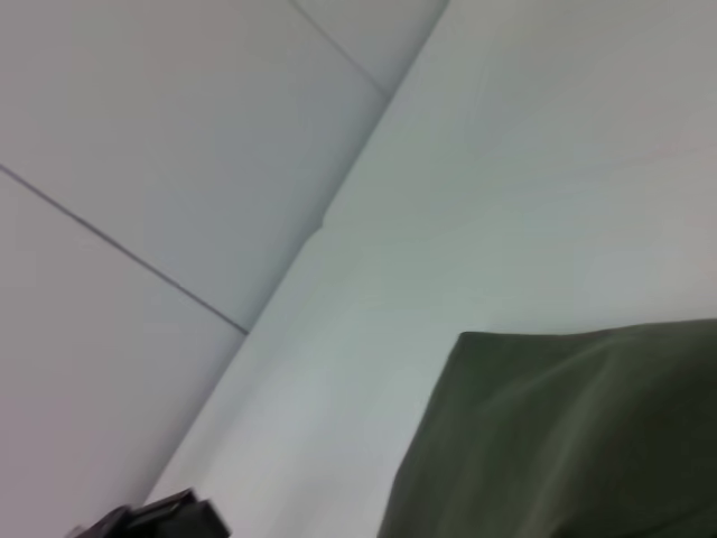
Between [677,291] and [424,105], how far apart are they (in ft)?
1.70

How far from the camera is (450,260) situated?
56.2 cm

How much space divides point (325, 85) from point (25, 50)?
35.3cm

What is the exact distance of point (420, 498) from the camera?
1.304 ft

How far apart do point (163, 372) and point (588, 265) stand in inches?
20.88

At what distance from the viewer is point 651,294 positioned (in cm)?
37.7

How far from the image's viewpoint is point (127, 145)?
0.76 m

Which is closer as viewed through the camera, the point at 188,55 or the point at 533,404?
the point at 533,404

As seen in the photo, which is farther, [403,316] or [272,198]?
[272,198]

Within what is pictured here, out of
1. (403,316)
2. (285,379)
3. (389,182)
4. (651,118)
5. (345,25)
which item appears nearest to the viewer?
(651,118)

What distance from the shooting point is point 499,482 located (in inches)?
13.88

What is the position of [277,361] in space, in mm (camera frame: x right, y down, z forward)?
(-91, 93, 708)

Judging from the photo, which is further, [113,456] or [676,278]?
[113,456]

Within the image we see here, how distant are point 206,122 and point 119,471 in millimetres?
411

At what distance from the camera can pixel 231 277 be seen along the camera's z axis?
82.8 cm

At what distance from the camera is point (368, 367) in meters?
0.56

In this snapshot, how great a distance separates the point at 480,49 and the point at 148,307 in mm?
485

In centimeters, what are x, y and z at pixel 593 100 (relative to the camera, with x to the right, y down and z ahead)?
(18.1, -13.6, 54.4)

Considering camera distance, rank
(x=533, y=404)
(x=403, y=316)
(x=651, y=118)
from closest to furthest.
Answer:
(x=533, y=404) < (x=651, y=118) < (x=403, y=316)

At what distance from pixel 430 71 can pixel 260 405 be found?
48.1 cm

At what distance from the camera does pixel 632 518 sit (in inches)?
10.75

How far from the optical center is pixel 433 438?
16.58 inches

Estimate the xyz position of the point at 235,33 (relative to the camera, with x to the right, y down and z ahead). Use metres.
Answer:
(-0.156, -0.288, 0.825)
